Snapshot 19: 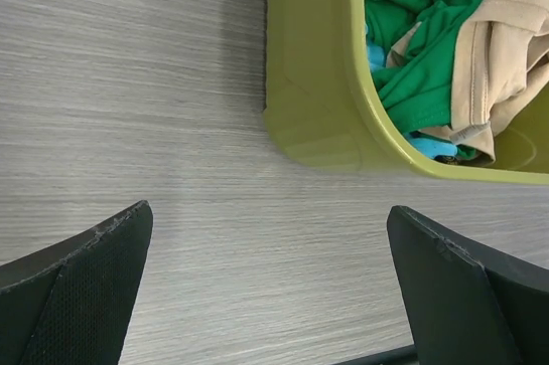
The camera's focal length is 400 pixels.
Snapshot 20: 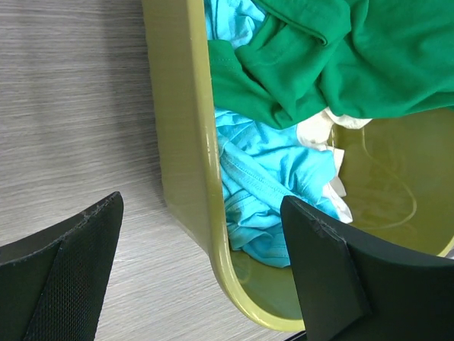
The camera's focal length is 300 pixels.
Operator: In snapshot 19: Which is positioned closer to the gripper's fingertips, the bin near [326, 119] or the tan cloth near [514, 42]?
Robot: the bin
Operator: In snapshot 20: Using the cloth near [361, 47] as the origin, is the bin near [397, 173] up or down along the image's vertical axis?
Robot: down
